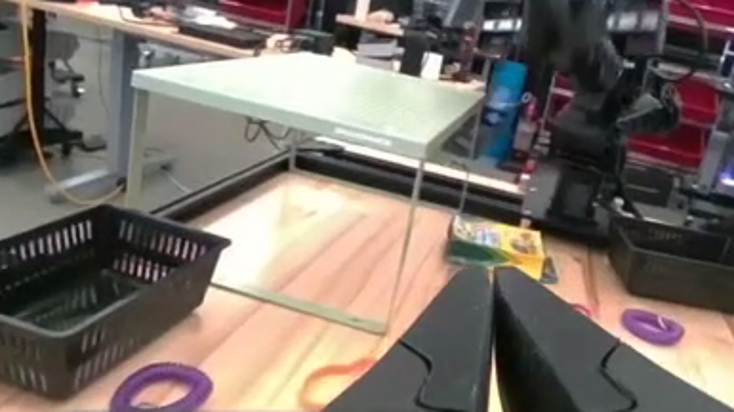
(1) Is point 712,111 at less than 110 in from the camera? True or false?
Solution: false
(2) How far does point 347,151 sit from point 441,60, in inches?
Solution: 63.7
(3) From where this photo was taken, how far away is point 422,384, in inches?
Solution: 2.6
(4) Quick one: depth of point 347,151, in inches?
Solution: 33.5
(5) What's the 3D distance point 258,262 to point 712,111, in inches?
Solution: 148.5
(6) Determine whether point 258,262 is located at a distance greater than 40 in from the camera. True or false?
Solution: false
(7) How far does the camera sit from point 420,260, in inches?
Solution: 24.0
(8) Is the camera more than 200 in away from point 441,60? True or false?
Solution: false
